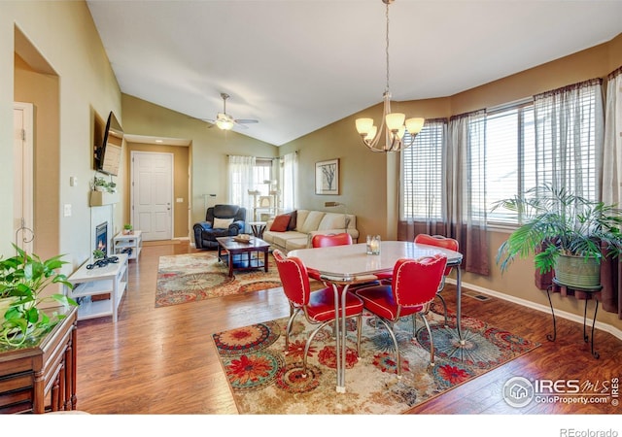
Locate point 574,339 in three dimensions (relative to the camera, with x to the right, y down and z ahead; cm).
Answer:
(234, 107, 251)

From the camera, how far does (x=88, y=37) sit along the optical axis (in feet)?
11.6

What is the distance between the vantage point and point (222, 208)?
707 cm

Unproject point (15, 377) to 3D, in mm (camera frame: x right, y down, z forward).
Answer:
(-1071, 575, 1024)

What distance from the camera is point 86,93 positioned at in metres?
3.44

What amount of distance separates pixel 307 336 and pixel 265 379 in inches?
25.7

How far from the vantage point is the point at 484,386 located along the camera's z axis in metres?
1.89

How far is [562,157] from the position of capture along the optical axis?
289 centimetres

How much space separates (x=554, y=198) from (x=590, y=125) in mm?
749

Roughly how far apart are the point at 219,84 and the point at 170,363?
443 cm

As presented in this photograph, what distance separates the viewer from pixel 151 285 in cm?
402

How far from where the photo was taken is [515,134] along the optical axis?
3.38 m

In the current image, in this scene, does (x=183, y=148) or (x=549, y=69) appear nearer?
(x=549, y=69)

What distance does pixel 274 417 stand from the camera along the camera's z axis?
761 mm

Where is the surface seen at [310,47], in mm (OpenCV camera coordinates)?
(-6, -1988, 3279)

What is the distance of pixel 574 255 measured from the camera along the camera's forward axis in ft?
7.84

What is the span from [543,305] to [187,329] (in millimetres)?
3799

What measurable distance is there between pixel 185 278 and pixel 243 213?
308 centimetres

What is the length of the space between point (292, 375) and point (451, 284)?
3033 millimetres

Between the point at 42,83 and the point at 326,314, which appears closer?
the point at 326,314

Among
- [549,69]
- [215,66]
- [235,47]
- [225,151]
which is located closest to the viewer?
[549,69]

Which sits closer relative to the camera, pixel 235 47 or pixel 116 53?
pixel 235 47

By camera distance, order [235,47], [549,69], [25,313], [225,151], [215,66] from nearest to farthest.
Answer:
1. [25,313]
2. [549,69]
3. [235,47]
4. [215,66]
5. [225,151]
